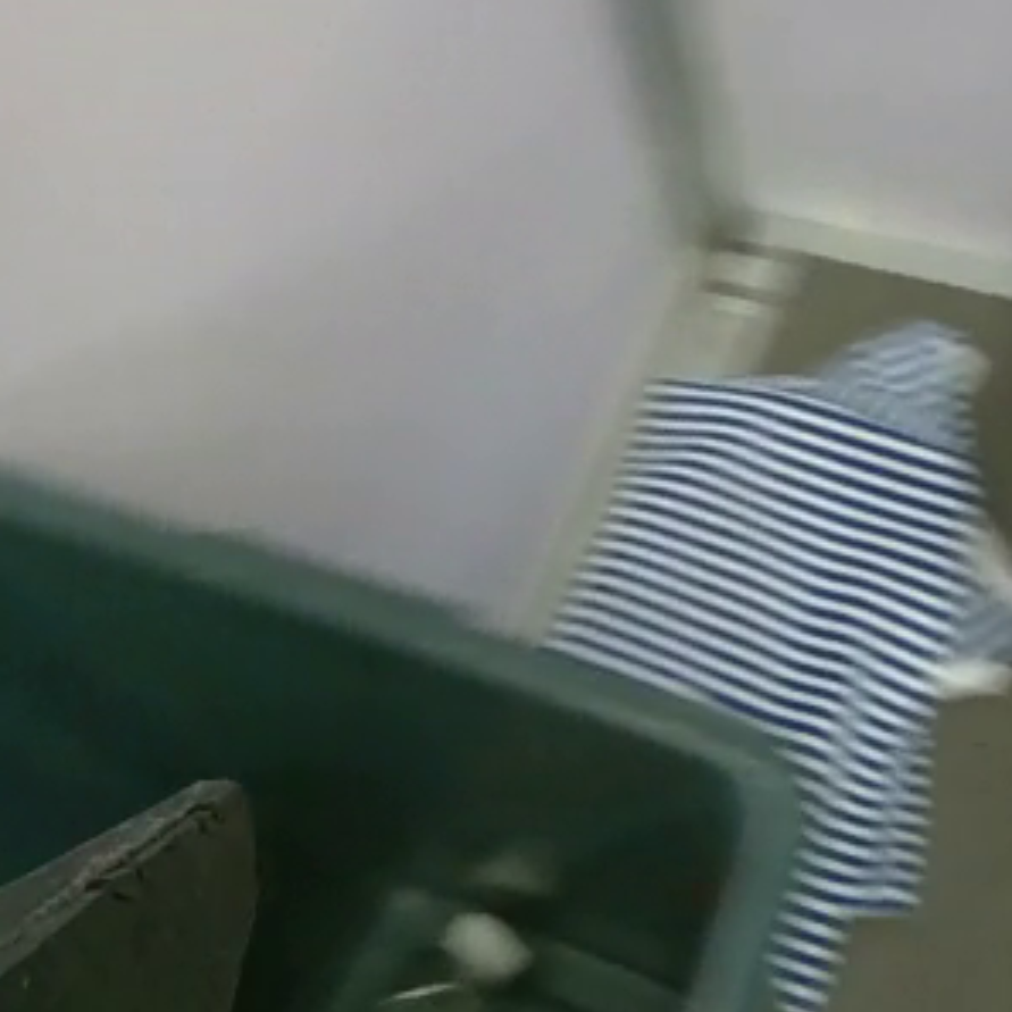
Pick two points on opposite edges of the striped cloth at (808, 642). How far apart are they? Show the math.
True size ≈ 19.4 cm
Edges: (590, 542), (939, 703)
Size in the image = √((939 − 590)² + (703 − 542)²) = 384 px
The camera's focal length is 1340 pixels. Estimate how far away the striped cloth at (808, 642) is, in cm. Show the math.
Distance from the camera = focal length × true size / size in the image = 1340 × 19.4 / 384 = 67.7 cm
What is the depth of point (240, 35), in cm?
42.4
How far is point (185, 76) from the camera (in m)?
0.410
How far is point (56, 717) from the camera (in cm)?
41.5
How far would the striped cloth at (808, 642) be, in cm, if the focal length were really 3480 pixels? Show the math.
Distance from the camera = focal length × true size / size in the image = 3480 × 19.4 / 384 = 175.8 cm
